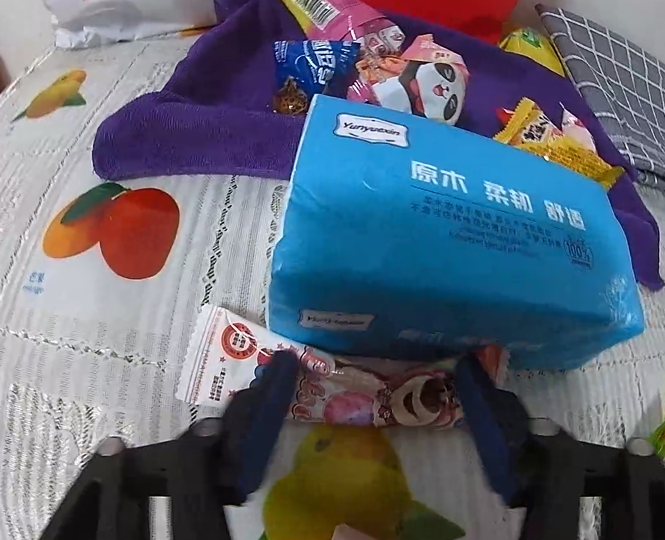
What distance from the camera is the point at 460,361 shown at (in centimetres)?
10.9

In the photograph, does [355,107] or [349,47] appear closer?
[355,107]

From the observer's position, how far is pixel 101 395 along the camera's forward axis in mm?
114

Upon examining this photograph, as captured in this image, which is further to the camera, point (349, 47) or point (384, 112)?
point (349, 47)

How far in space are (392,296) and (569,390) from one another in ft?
0.412

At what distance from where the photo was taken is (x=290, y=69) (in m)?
0.180

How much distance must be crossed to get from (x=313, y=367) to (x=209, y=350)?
4.5 cm

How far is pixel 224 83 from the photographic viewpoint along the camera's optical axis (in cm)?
20.1

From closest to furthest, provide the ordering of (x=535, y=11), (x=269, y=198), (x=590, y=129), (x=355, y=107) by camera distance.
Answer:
(x=355, y=107) < (x=269, y=198) < (x=590, y=129) < (x=535, y=11)

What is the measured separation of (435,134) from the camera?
4.95 inches

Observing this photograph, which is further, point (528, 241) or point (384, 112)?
point (384, 112)

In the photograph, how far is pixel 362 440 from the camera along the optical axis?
0.404 feet

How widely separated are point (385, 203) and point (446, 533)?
12.8cm

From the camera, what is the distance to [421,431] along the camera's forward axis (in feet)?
0.418

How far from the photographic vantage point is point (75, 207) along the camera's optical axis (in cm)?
15.2

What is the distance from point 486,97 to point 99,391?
33.6 cm

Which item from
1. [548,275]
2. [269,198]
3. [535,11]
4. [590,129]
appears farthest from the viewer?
[535,11]

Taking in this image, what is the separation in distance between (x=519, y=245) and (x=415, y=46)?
160 millimetres

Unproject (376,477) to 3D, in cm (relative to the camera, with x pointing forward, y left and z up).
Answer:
(11.6, -1.5, -7.9)

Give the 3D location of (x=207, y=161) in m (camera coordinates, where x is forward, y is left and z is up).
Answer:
(0.167, 0.065, 0.055)

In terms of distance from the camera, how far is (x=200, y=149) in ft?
0.526

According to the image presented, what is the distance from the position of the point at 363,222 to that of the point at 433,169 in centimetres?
3.5

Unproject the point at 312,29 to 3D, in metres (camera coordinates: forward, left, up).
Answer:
(0.182, 0.017, 0.149)
